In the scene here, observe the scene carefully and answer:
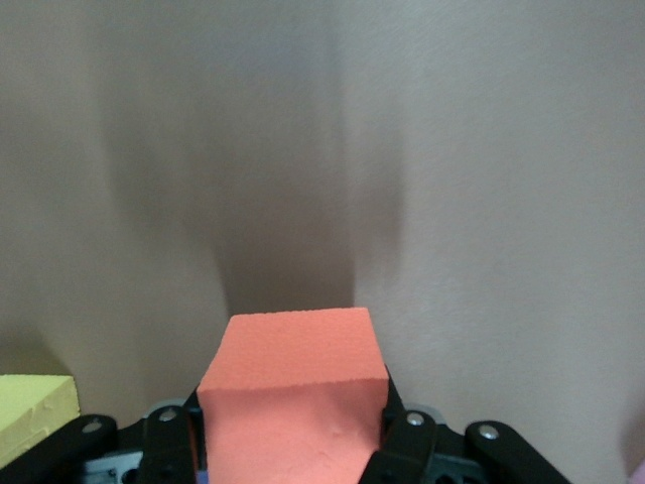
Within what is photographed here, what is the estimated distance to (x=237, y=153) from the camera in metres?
0.192

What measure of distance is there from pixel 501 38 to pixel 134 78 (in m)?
0.172

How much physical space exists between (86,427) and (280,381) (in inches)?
2.11

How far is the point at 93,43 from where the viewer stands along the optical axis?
7.35 inches

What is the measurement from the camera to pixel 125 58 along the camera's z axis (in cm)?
18.7

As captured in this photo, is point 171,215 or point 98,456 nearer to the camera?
point 98,456

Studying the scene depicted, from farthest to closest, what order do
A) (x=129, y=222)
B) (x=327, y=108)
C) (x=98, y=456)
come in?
(x=129, y=222) → (x=327, y=108) → (x=98, y=456)

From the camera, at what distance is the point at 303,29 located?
178 millimetres

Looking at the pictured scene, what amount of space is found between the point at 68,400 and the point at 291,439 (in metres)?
0.175

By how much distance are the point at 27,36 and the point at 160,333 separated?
0.530 feet

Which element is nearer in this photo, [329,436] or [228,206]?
[329,436]

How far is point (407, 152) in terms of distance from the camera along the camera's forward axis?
7.29 inches

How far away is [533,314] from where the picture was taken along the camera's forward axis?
7.74 inches

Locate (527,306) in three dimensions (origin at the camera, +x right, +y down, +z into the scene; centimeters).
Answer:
(10.2, 3.0, 19.6)

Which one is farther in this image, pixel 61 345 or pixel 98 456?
pixel 61 345

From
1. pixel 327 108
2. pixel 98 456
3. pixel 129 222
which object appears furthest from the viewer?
pixel 129 222

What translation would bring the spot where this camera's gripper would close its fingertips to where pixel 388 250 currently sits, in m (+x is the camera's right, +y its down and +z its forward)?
(0.042, -0.060, 0.032)

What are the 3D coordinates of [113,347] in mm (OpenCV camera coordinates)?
(-121, 57, 221)

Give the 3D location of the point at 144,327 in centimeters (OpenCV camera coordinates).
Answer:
(-10.1, 4.5, 21.7)

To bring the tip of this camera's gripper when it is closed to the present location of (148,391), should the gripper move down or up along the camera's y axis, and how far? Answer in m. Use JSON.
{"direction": "down", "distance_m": 0.022}

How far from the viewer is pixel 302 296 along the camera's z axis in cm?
20.5

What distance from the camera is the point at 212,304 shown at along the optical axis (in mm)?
210

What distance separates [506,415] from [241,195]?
183 millimetres

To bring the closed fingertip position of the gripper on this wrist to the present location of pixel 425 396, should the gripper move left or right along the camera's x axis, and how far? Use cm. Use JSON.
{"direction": "right", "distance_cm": 6.5}

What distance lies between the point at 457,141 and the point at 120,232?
0.177 meters

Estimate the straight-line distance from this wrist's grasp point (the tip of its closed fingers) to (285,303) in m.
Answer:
0.054

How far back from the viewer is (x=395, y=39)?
6.91 inches
